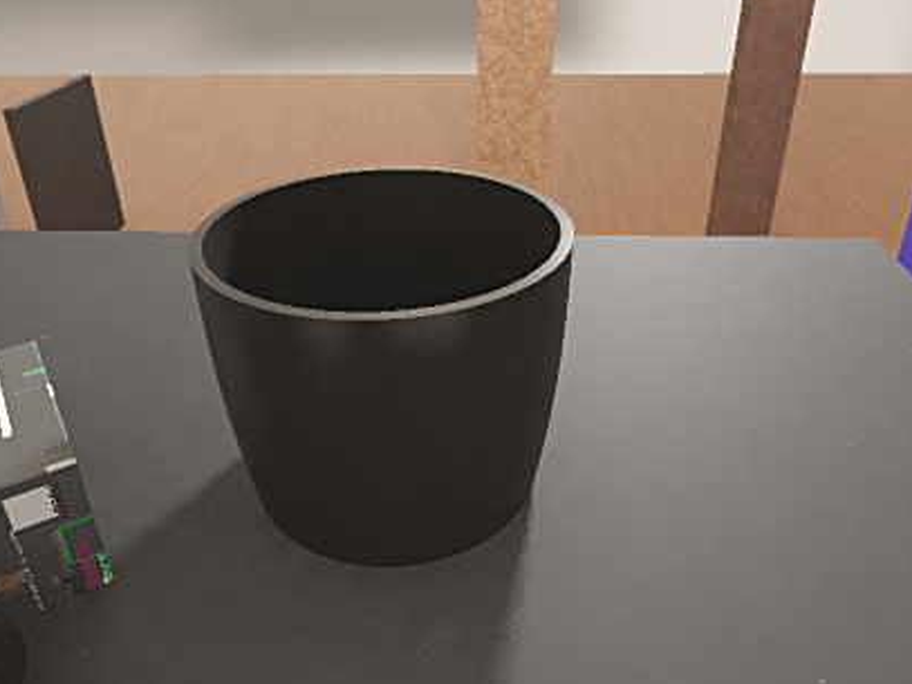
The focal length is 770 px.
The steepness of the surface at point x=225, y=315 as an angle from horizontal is 89 deg.
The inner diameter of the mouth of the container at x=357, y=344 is 13 centimetres.
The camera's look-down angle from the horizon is 32 deg.
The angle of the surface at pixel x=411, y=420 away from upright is 3 deg.
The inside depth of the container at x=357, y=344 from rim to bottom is 11 centimetres.
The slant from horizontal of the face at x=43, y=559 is 90 deg.
